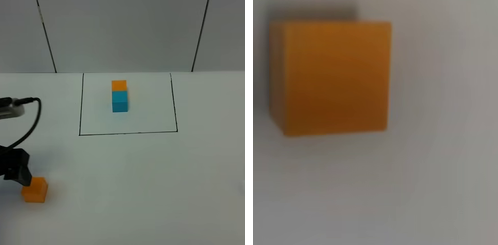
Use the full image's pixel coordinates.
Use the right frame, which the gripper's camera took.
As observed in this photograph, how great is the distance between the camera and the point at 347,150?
23.0 cm

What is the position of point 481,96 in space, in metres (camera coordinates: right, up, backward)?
(0.056, 0.014, -0.245)

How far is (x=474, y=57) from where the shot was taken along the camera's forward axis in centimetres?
23.9

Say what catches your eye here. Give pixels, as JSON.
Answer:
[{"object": "orange cube", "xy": [331, 77]}]

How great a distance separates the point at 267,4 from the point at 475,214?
0.537 ft

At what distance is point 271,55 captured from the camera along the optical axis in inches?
7.87

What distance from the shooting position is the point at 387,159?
0.780 feet

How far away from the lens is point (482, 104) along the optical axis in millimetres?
247

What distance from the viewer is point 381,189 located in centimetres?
24.1

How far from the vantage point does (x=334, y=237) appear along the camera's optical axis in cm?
23.9

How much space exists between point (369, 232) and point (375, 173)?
0.114ft

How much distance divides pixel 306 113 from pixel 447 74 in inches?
3.59

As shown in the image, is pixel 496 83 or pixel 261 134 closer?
pixel 261 134

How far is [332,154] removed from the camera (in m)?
0.228

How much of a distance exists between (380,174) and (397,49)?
67 millimetres

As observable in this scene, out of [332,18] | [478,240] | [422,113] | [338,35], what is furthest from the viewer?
[478,240]

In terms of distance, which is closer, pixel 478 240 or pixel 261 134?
pixel 261 134

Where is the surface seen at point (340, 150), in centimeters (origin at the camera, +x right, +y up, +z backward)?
(-1.8, -1.5, -22.8)
